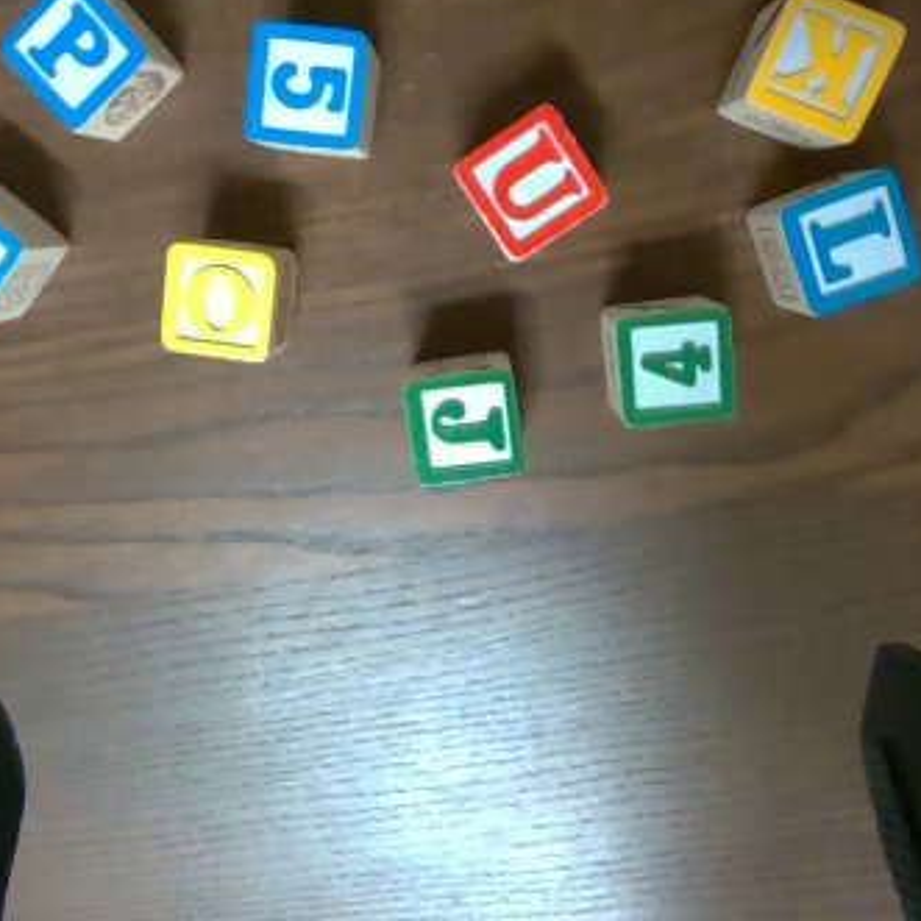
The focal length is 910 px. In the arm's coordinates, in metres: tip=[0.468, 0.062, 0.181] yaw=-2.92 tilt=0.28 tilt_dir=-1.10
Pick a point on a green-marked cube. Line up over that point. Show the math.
Green-marked cube: at (460, 396)
Where the gripper would land: (452, 450)
Gap right in the picture ≈ 0.003 m
Gap up in the picture ≈ 0.016 m
Picture right, in the arm's axes = (cos(yaw), sin(yaw)) = (cos(-2.92), sin(-2.92)) = (-0.976, -0.220)
Picture up, in the arm's axes = (-sin(yaw), cos(yaw)) = (0.220, -0.976)
Move = gap right × picture right + gap up × picture up = 0.003 × (-0.976, -0.220) + 0.016 × (0.220, -0.976) = (0.001, -0.016) m
Goal = tip + move = (0.468, 0.062) + (0.001, -0.016) = (0.469, 0.046) m
Distance to move = √(0.001² + (-0.016)²) = 0.016 m
Lined up already (within 0.02 m)? 0.016 < 0.02, so yes
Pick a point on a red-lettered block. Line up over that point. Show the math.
Red-lettered block: at (527, 179)
Where the gripper would land: (452, 450)
Gap right in the picture ≈ 0.018 m
Gap up in the picture ≈ 0.073 m
Picture right, in the arm's axes = (cos(yaw), sin(yaw)) = (cos(-2.92), sin(-2.92)) = (-0.976, -0.220)
Picture up, in the arm's axes = (-sin(yaw), cos(yaw)) = (0.220, -0.976)
Move = gap right × picture right + gap up × picture up = 0.018 × (-0.976, -0.220) + 0.073 × (0.220, -0.976) = (-0.002, -0.075) m
Goal = tip + move = (0.468, 0.062) + (-0.002, -0.075) = (0.466, -0.013) m
Distance to move = √((-0.002)² + (-0.075)²) = 0.075 m
Lined up already (within 0.02 m)? 0.075 ≥ 0.02, so no
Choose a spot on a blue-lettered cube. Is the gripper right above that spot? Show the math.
Blue-lettered cube: at (82, 48)
Where the gripper would land: (452, 450)
Gap right in the picture ≈ -0.098 m
Gap up in the picture ≈ 0.106 m
Picture right, in the arm's axes = (cos(yaw), sin(yaw)) = (cos(-2.92), sin(-2.92)) = (-0.976, -0.220)
Picture up, in the arm's axes = (-sin(yaw), cos(yaw)) = (0.220, -0.976)
Move = gap right × picture right + gap up × picture up = -0.098 × (-0.976, -0.220) + 0.106 × (0.220, -0.976) = (0.119, -0.082) m
Goal = tip + move = (0.468, 0.062) + (0.119, -0.082) = (0.587, -0.020) m
Distance to move = √(0.119² + (-0.082)²) = 0.145 m
Lined up (within 0.02 m)? 0.145 ≥ 0.02, so no
